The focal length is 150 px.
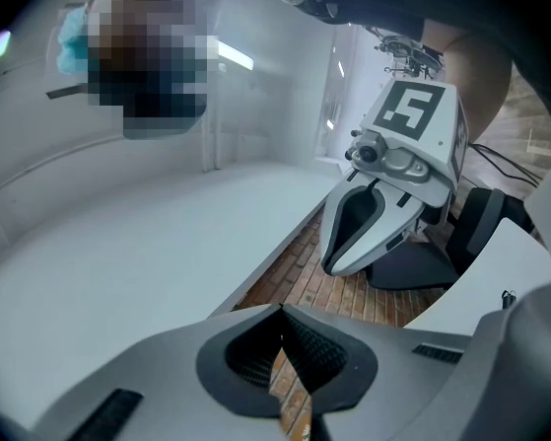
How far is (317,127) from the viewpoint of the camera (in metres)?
2.31

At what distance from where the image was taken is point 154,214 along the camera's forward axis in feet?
2.38

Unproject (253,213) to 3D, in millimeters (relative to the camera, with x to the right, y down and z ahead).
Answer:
(-127, -41, 867)

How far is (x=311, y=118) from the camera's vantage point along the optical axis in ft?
7.47

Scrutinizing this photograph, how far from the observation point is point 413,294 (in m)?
0.59

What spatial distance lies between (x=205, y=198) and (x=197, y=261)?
0.58 metres

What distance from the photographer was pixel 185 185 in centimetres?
113.2

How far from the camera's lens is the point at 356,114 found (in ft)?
12.08

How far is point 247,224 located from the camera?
76.3cm

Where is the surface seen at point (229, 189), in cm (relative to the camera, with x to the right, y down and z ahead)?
(-36.6, -24.4, 114.9)

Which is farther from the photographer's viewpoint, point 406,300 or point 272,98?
point 272,98

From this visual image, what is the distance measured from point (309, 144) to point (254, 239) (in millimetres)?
2407

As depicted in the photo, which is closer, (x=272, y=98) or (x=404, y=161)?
(x=404, y=161)

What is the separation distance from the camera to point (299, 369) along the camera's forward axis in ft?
0.23

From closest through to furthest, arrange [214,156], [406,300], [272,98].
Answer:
[406,300] → [214,156] → [272,98]

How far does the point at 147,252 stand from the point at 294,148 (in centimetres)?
269.5

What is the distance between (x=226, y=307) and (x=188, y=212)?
23.48 inches

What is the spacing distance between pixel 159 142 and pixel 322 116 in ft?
8.30

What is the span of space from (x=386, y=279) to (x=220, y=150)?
6.375 feet

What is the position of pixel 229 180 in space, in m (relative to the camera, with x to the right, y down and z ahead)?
(-0.438, -0.386, 1.365)

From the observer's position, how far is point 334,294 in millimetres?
608

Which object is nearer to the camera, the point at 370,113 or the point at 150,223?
the point at 370,113

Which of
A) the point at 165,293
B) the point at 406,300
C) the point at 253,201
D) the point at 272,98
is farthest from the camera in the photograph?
the point at 272,98
